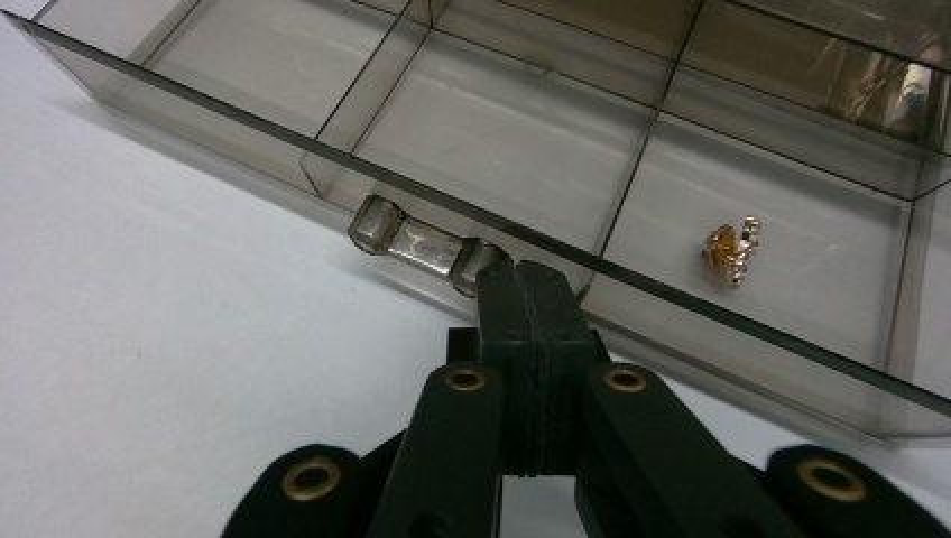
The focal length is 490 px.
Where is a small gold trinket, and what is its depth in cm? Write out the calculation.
Pixel: (732, 249)
Edge pixels: (707, 238), (749, 254)
Size in the image = √((749 - 707)² + (254 - 238)²) = 45 px
True size ≈ 1.1 cm
Depth = focal length · true size / size in the image = 490 · 1.1 / 45 = 12.0 cm
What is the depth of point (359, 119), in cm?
14.0
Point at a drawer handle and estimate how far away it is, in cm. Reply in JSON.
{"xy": [422, 240], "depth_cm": 9.7}
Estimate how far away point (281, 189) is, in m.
0.131
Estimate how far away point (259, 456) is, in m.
0.106
